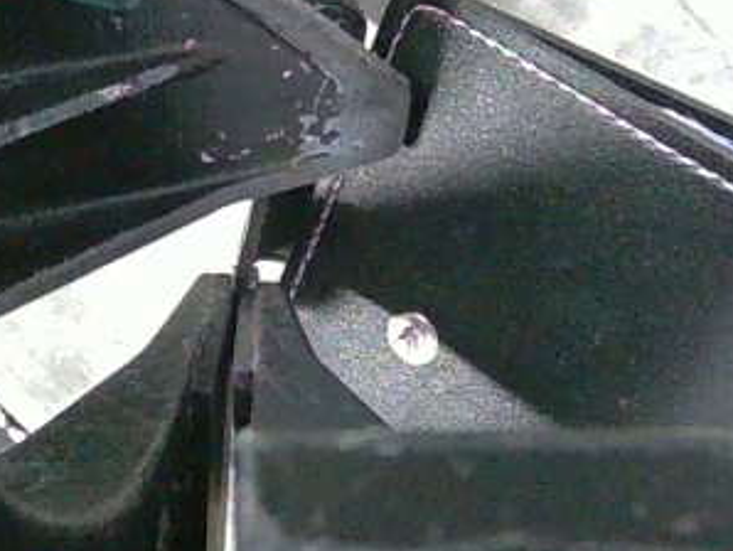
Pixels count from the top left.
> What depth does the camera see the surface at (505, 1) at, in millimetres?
150 millimetres
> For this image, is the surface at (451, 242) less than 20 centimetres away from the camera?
yep
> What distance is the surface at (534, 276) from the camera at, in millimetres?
141 millimetres
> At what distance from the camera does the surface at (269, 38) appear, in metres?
0.108 metres
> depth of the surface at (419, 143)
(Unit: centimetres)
14.3 centimetres
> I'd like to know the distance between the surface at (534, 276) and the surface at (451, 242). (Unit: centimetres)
1.3 centimetres
